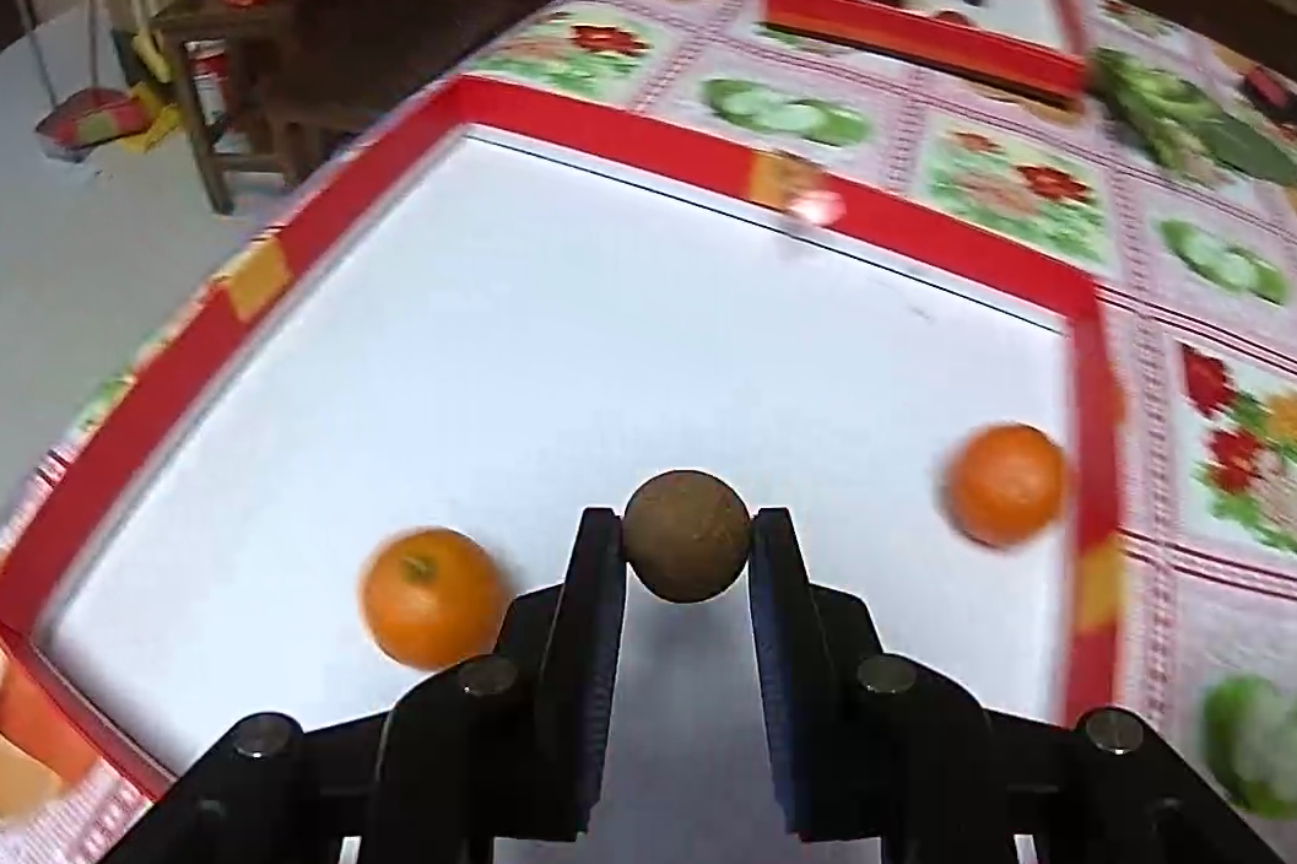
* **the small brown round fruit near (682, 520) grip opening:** 1.9 centimetres.
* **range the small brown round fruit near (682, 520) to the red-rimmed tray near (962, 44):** 37.6 centimetres.
